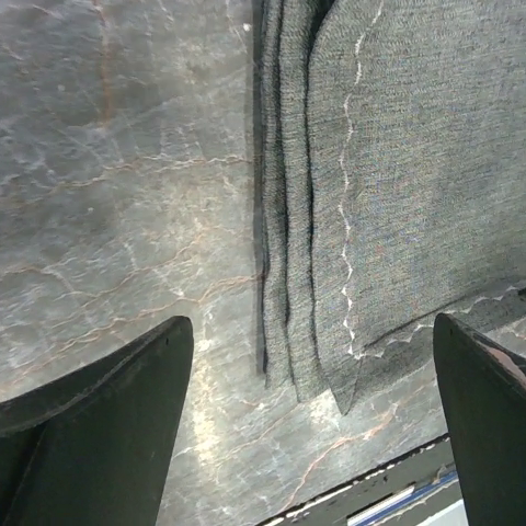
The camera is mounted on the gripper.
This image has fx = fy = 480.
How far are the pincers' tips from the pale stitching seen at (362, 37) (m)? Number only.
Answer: 0.110
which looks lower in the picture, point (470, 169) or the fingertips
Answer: the fingertips
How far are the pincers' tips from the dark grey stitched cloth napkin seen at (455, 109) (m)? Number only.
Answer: 0.133
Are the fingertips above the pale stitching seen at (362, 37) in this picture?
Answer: no
